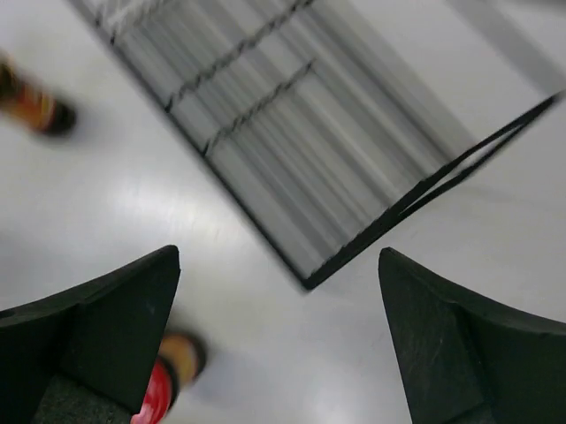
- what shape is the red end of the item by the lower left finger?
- Round, like a disc.
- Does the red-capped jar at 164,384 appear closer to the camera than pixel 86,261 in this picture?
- yes
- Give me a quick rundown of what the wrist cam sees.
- A blurry view of a pale surface with a dark-framed wire rack across the upper part. Two dark gripper fingers come in from the bottom corners. There's a small dark-and-orange item at the left edge and something with a round red end near the lower left finger.
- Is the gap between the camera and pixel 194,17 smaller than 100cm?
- yes
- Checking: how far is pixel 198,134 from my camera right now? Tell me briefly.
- In camera coordinates, pixel 198,134 has a depth of 46.6cm.
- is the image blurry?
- Yes, the image is noticeably blurred.
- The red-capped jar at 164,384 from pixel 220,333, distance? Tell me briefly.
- As the crow flies, the red-capped jar at 164,384 to pixel 220,333 is 12.9cm.
